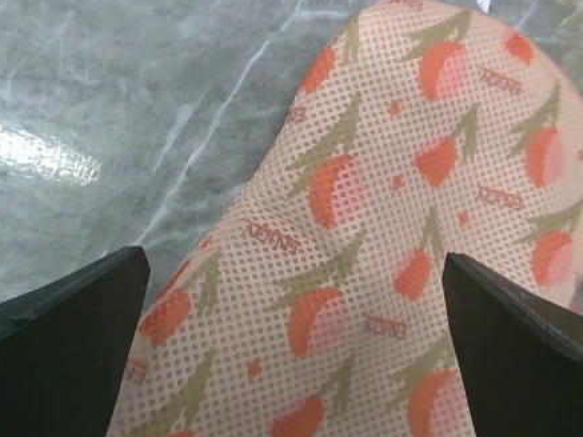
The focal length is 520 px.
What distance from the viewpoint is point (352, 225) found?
0.20 metres

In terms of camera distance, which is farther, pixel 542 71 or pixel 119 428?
pixel 542 71

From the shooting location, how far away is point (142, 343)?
6.80 inches

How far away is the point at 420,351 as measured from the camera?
0.692 ft

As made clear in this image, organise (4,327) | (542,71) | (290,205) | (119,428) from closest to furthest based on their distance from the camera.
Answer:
(4,327), (119,428), (290,205), (542,71)

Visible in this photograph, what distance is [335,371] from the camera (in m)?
0.20

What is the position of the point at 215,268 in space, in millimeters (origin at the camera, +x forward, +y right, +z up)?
(182, -26, -17)

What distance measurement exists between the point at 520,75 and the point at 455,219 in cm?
7.9

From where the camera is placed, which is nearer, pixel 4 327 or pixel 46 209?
pixel 4 327

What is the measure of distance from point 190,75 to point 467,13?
0.13 meters

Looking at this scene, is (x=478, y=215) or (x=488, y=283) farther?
(x=478, y=215)

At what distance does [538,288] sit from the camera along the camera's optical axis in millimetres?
222

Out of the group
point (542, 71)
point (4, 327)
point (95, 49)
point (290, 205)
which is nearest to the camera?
point (4, 327)

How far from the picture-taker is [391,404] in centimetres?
20.7

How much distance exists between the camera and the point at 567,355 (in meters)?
0.08

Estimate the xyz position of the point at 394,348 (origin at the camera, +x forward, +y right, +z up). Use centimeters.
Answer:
(20.7, 4.1, -5.2)

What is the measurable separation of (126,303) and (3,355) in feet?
0.17

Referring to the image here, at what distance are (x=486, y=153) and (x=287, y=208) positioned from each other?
0.325ft

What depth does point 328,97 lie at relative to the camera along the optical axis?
0.658 feet

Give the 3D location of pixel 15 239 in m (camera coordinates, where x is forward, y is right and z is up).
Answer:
(0.202, -0.105, -0.008)

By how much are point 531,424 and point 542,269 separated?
0.15 m

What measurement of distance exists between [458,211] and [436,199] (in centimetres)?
1.2

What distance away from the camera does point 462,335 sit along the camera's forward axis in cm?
13.4
